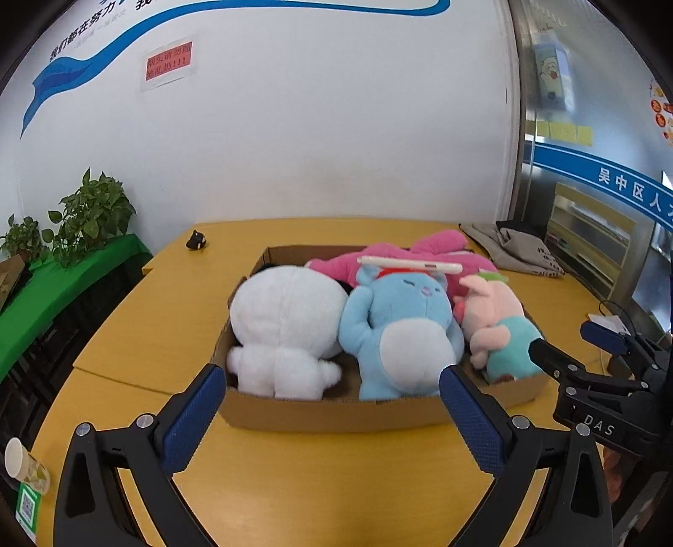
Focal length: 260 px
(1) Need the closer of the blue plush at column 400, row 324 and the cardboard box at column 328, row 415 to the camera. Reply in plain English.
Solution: The blue plush at column 400, row 324 and the cardboard box at column 328, row 415 differ in depth, and the closer of them is the cardboard box.
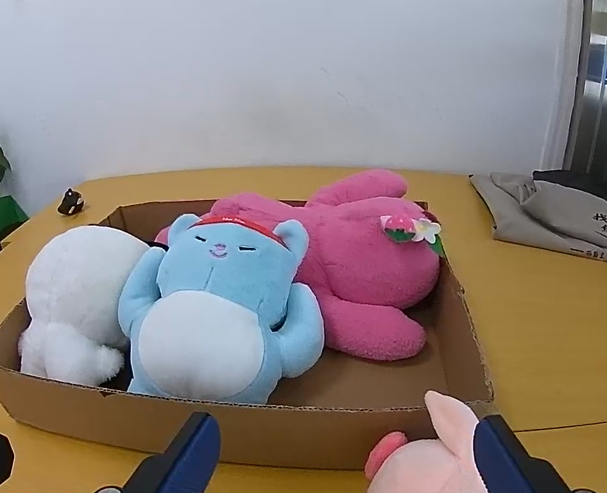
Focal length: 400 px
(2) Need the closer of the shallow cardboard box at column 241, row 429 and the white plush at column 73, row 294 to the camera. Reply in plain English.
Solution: The shallow cardboard box at column 241, row 429 and the white plush at column 73, row 294 differ in depth, and the closer of them is the shallow cardboard box.
